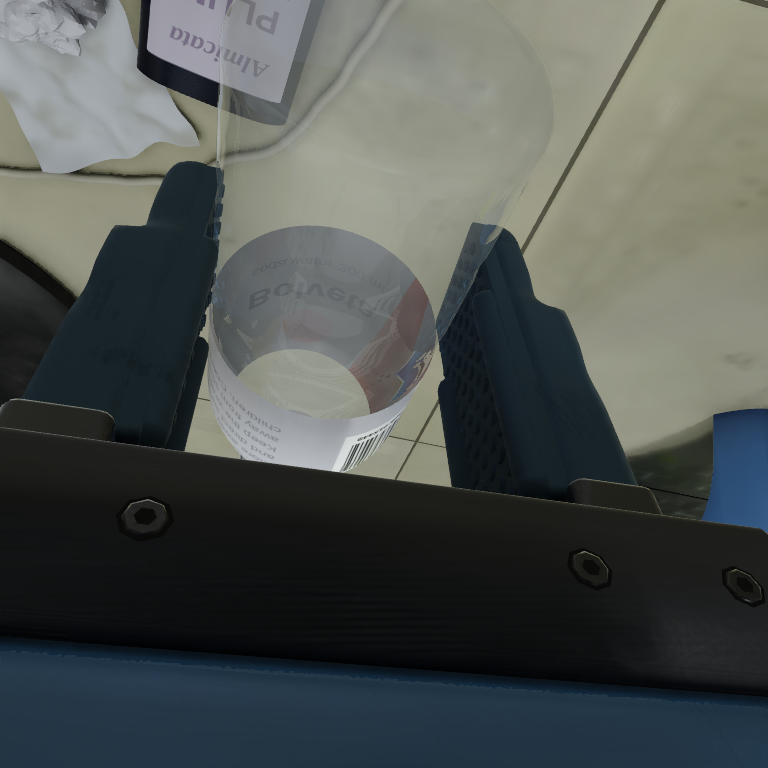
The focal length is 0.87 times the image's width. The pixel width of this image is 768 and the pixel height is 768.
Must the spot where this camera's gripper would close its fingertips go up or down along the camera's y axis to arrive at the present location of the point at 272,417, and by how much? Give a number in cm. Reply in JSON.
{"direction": "down", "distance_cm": 3.7}

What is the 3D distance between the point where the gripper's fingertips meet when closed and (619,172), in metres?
0.301

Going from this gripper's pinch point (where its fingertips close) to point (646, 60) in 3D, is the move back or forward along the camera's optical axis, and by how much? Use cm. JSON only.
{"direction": "forward", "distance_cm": 18.5}

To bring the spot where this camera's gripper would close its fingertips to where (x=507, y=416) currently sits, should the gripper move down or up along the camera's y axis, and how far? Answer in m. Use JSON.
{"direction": "down", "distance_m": 0.034}

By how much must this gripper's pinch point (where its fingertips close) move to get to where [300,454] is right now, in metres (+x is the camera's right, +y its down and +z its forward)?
(-0.010, 0.046, 0.010)

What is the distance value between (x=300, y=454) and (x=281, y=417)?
0.055 ft

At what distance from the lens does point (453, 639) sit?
0.059 metres

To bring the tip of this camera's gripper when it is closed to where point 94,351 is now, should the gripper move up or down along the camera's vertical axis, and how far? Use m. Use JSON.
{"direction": "down", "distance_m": 0.025}

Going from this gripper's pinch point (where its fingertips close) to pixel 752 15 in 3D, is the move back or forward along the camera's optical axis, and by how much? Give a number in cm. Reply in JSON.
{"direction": "forward", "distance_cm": 16.1}

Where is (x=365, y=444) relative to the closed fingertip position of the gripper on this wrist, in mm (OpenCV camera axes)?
(5, 44, 14)

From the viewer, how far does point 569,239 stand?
1.462 feet

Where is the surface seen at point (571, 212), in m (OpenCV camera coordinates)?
(0.118, -0.108, 0.426)

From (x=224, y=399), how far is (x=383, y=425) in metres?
0.038

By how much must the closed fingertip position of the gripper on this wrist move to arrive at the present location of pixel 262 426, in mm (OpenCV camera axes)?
(-18, 39, 3)

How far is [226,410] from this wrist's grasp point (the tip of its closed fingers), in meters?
0.046

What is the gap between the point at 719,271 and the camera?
1.489 ft

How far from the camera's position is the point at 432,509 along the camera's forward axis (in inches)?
2.72

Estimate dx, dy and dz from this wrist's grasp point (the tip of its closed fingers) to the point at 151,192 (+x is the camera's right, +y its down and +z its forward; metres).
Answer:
(-0.147, -0.100, 0.306)

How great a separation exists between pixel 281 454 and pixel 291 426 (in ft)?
0.051

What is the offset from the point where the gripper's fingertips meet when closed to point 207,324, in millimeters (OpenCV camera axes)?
(-142, -22, 434)
